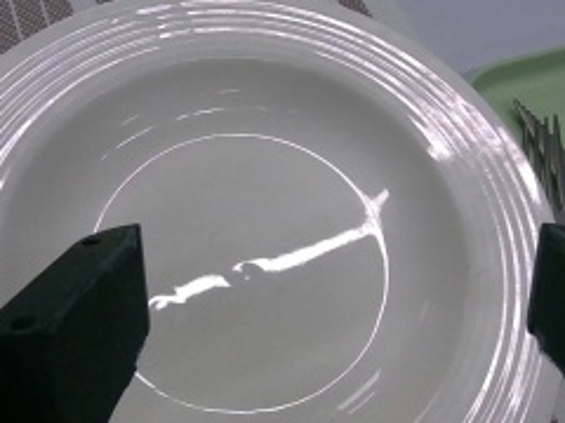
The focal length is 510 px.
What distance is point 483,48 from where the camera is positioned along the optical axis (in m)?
0.259

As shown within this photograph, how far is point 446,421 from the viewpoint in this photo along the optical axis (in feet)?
0.498

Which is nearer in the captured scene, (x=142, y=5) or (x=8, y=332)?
(x=8, y=332)

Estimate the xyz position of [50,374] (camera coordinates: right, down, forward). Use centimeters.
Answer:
(-2.9, 2.1, 6.6)

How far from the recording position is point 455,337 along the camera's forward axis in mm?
166

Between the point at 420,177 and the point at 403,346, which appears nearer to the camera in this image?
the point at 403,346

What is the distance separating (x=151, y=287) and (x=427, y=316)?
9.6 centimetres

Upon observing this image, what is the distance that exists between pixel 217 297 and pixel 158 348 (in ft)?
0.086

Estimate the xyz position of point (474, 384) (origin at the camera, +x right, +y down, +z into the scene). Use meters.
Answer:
(0.060, 0.054, 0.155)

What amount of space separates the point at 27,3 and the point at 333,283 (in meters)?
0.190

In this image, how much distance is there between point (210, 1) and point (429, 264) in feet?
0.440

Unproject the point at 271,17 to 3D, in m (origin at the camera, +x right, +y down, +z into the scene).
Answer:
(-0.004, -0.079, 0.210)

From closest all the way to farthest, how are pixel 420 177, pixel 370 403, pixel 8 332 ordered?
pixel 8 332
pixel 370 403
pixel 420 177

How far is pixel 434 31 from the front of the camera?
0.260 m

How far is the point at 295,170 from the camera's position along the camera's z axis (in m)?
0.206

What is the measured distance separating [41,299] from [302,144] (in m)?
0.149

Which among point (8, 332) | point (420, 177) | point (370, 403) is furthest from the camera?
point (420, 177)

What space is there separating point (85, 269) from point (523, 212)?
0.152 metres

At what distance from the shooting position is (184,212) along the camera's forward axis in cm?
19.3

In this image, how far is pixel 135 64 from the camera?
19.5 cm

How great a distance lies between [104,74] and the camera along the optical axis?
0.190 meters

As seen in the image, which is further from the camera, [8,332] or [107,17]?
[107,17]

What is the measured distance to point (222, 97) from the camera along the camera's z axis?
206 millimetres
